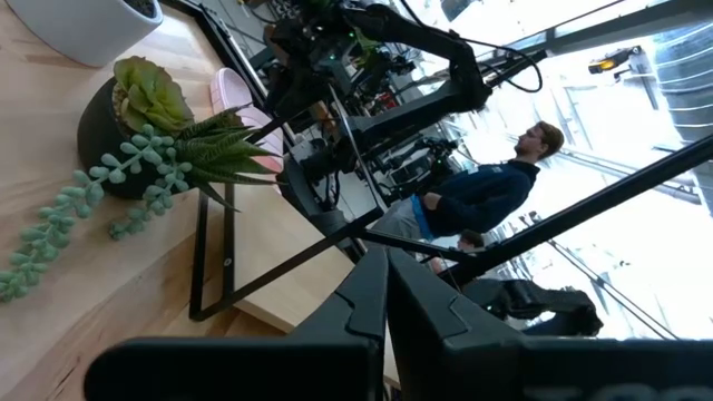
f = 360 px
**Question:** Does the gap between the lens and the surface at (644, 309) exceed 2.4 m? Write 1 for yes and 0 for no.
**Answer:** 1

**Question:** What's the range from the camera to the surface at (630, 311)? Use metres. Tell me briefly.
**Answer:** Around 3.72 m.

**Question:** the depth at the surface at (555, 27)? Use metres. Answer in a sentence.
**Answer:** I'd estimate 2.74 m.

